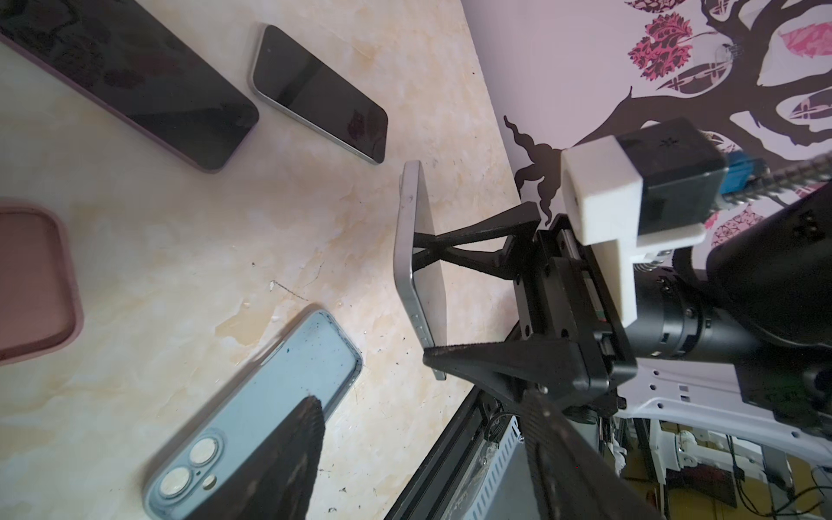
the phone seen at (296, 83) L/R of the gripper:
left
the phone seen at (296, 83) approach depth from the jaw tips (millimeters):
249
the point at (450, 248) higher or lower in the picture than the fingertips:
higher
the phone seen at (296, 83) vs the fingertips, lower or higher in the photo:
higher
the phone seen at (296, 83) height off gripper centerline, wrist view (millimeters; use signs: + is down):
-94
